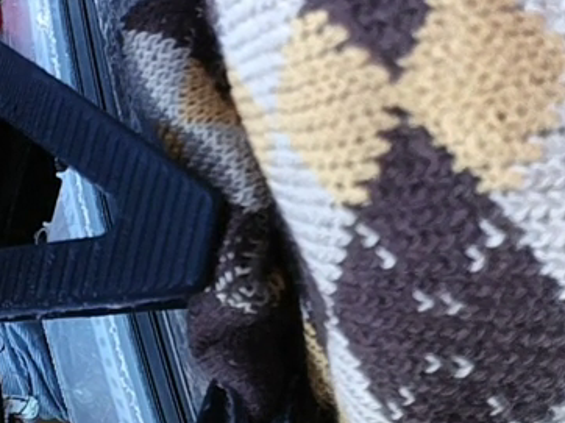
- the argyle sock at pixel 515,149 or the spot at 225,383 nearer to camera
Reply in plain English.
- That would be the argyle sock at pixel 515,149.
- Determine whether the spot at 205,169 is located at a distance greater than 0.16 m from the camera.
- No
- Please tell me the depth of the spot at 172,225 as seen from the camera. Reply in plain English.
- Around 0.082 m.
- At what distance from the camera does the spot at 156,17 appear? Reply in plain English.
- 0.090 m from the camera.
- I need to know which is nearer the camera, the spot at 127,149 or the spot at 564,152. Reply in plain English.
- Should be the spot at 564,152.
- How far does the camera sit from the spot at 557,124? Reply in plain English.
- Somewhere near 0.042 m.
